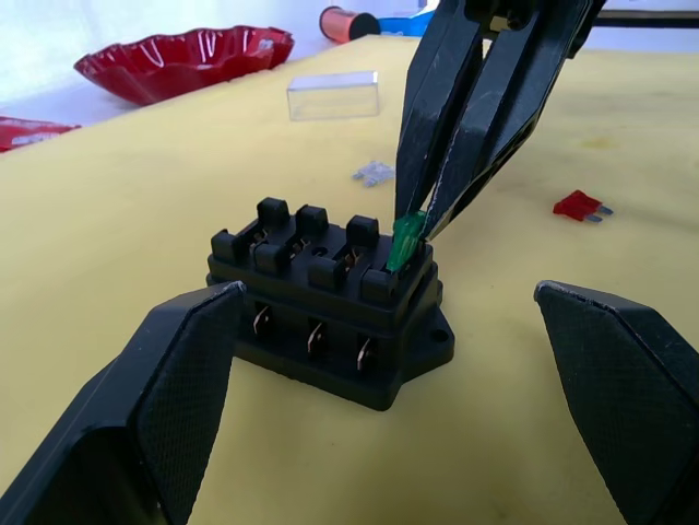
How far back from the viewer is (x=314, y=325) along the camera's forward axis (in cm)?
12.5

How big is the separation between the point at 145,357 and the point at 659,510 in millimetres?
79

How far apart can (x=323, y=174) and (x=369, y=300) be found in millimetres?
140

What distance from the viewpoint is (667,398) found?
6.0 cm

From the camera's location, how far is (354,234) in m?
0.131

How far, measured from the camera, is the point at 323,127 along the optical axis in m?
0.305

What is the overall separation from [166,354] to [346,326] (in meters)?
0.060

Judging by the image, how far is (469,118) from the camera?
0.351 ft

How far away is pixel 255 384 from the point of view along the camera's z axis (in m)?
0.127

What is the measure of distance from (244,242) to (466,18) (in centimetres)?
9.0

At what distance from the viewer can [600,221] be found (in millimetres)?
181

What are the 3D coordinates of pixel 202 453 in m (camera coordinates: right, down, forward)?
(-0.025, 0.034, 0.074)

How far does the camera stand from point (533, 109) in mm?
104

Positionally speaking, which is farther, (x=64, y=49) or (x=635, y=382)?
(x=64, y=49)

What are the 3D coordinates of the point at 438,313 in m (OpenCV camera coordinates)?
(0.029, 0.018, 0.134)

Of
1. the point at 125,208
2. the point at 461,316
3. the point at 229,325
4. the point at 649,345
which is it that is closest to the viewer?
the point at 649,345

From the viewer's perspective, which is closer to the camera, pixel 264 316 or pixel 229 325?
pixel 229 325

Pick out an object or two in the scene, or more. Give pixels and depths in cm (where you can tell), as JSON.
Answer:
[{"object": "clear cover", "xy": [333, 94]}, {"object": "green fuse", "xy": [406, 242], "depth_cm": 11.7}, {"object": "fuse box", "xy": [329, 301], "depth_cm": 11.9}]
